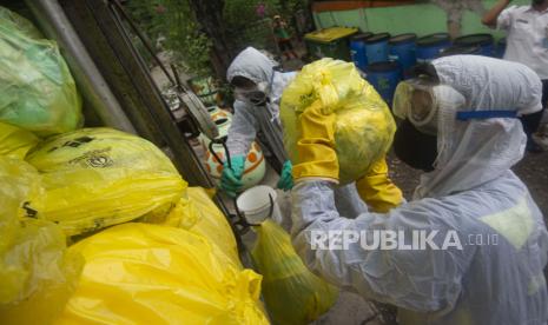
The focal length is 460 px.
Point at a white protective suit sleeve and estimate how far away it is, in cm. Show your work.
Position in the image: (375, 266)
Edge pixels: (292, 212), (457, 294)
Size in the image = √((457 − 292)² + (294 − 212)²) = 184 px
Real size ≈ 42.7 cm
Depth = focal length × real size ÷ size in the image = 460 × 42.7 ÷ 184 = 106.8 cm
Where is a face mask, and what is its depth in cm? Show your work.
Position in the image: (415, 147)
Edge pixels: (398, 126), (434, 168)
Size in the image = √((434 − 398)² + (168 − 126)²) = 55 px
Real size ≈ 14.1 cm
Depth = focal length × real size ÷ size in the image = 460 × 14.1 ÷ 55 = 117.9 cm
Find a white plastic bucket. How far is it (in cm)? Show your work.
Position in the image: (258, 204)
Edge pixels: (237, 199), (281, 212)
Size in the image = √((281 − 237)² + (212 − 199)²) = 46 px
Real size ≈ 23.0 cm
Depth = focal length × real size ÷ size in the image = 460 × 23.0 ÷ 46 = 230.0 cm
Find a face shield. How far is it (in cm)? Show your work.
Position in the image: (424, 103)
Edge pixels: (393, 105), (464, 101)
Size in the image = √((464 − 393)² + (105 − 101)²) = 71 px
Real size ≈ 17.4 cm
Depth = focal length × real size ÷ size in the image = 460 × 17.4 ÷ 71 = 112.7 cm
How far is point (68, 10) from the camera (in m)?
1.239
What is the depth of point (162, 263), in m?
0.913
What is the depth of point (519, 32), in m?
2.820
